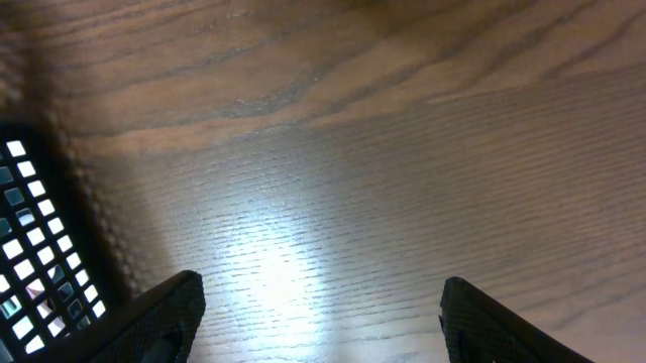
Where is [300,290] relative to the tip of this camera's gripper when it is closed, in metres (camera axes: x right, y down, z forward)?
(-0.014, 0.044, 0.139)

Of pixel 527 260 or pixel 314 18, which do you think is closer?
pixel 314 18

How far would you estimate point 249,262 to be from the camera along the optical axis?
0.228 m

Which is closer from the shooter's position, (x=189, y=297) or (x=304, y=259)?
(x=189, y=297)

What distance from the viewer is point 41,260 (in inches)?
7.11

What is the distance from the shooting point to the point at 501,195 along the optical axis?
0.211 m

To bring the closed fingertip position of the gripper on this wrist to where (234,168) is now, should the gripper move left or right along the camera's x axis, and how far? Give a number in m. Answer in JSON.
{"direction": "left", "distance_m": 0.055}

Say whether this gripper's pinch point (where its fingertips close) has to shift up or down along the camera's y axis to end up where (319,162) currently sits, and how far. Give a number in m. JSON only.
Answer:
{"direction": "up", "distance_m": 0.046}

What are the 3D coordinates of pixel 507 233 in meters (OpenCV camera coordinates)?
(0.125, 0.036, 0.218)

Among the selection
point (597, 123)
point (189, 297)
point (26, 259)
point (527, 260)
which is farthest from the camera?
point (527, 260)

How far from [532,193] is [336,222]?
12.8 cm

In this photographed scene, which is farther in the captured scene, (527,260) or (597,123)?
(527,260)

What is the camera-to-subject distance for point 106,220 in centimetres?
22.2

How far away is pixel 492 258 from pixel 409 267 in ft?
0.186

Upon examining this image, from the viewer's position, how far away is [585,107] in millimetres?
195

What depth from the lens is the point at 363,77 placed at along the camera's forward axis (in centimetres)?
19.3

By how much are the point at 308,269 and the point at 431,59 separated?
15.6 centimetres

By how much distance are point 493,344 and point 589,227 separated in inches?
8.05

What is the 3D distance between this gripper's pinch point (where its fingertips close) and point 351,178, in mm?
123

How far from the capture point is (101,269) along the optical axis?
0.223 meters

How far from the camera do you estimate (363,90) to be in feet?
0.641

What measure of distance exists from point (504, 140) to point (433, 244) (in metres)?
0.080

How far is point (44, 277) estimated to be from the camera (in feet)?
0.586

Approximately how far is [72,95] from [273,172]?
0.433 feet

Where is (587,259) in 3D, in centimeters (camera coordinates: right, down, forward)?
(18.3, 5.4, 22.1)

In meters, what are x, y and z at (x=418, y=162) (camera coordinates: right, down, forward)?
(0.062, -0.011, 0.207)

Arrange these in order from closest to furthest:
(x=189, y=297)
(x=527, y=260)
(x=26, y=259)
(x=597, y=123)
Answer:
1. (x=189, y=297)
2. (x=26, y=259)
3. (x=597, y=123)
4. (x=527, y=260)
